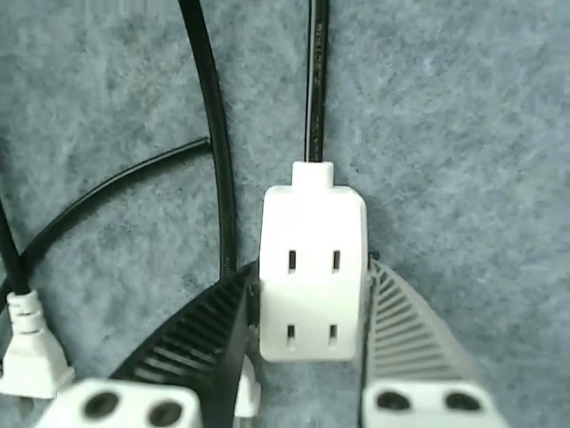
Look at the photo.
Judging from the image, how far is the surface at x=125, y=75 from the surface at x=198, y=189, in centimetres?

Roughly 3.9 cm in a straight line.

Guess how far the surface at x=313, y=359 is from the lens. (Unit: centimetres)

I'd say 11.8 cm.

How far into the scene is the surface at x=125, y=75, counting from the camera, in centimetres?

Estimated at 11.8 cm.

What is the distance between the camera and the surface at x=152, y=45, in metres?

It's 0.115 m away.

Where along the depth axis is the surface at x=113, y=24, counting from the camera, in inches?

The camera is 4.5 in from the surface at x=113, y=24.

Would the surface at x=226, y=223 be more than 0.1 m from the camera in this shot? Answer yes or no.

yes

